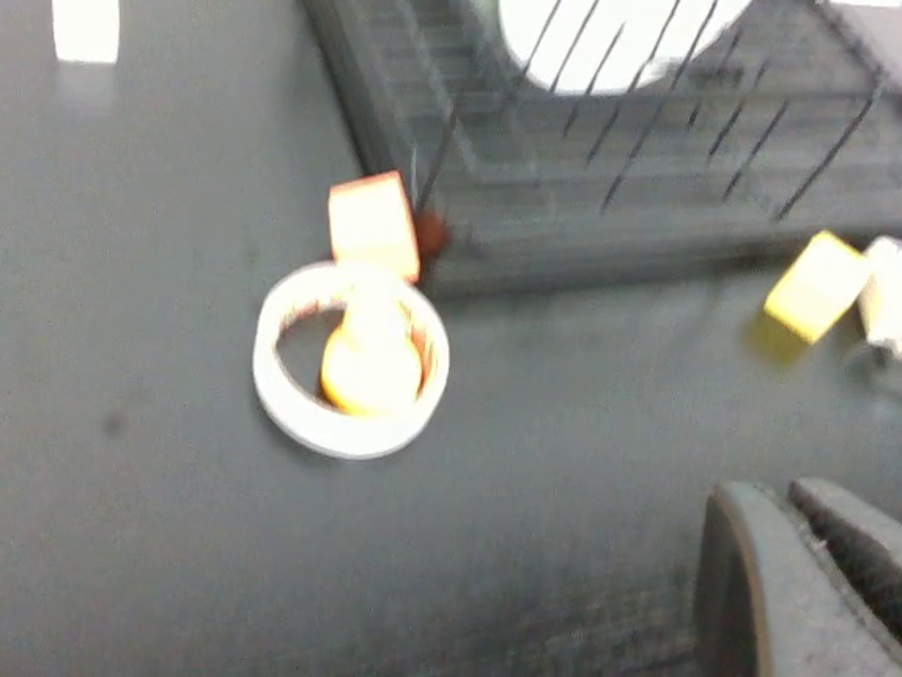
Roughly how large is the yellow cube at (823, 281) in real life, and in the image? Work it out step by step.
Physical size ~ 5.7 cm
Edges: (788, 327), (850, 248)
Size in the image = sqrt((850 - 788)**2 + (327 - 248)**2) = 100 px
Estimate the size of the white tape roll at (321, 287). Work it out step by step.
Physical size ~ 9.3 cm
Edges: (256, 346), (447, 377)
Size in the image = sqrt((447 - 256)**2 + (377 - 346)**2) = 193 px
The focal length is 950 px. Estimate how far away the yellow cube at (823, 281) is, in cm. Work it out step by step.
Depth = focal length * physical size / size in the image = 950 * 5.7 / 100 = 54.1 cm
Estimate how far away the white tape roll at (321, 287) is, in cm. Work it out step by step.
Depth = focal length * physical size / size in the image = 950 * 9.3 / 193 = 45.8 cm
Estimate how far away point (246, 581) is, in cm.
39.1
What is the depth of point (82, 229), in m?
0.486
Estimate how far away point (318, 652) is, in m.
0.379
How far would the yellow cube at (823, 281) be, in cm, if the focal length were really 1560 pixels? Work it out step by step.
Depth = focal length * physical size / size in the image = 1560 * 5.7 / 100 = 88.9 cm
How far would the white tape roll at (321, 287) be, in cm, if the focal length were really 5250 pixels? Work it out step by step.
Depth = focal length * physical size / size in the image = 5250 * 9.3 / 193 = 253.0 cm
